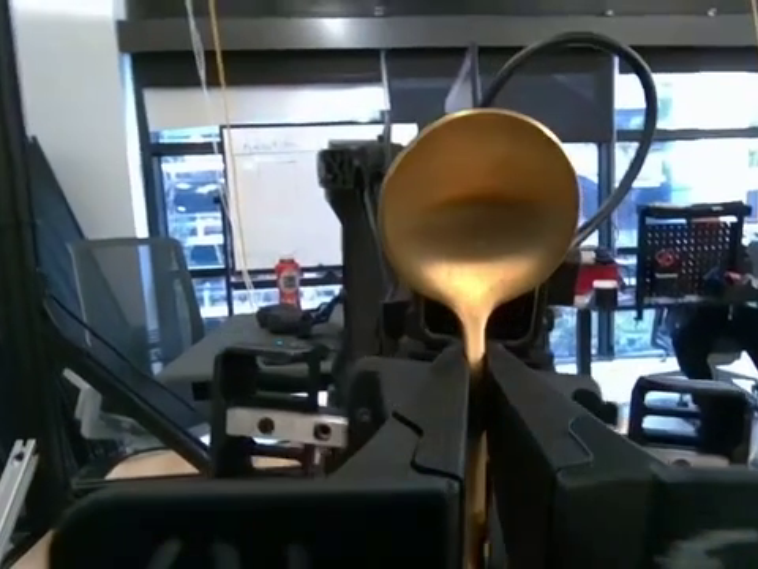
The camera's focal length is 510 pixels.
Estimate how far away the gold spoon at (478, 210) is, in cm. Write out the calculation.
True span ≈ 4.5 cm
Edge pixels: (421, 294), (538, 123)
Apparent span = √((538 - 421)² + (294 - 123)²) = 207 px
Distance = focal length × true span / apparent span = 510 × 4.5 / 207 = 11.1 cm
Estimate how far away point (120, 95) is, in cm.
294.9
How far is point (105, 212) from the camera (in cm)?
300.7
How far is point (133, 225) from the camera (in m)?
3.045
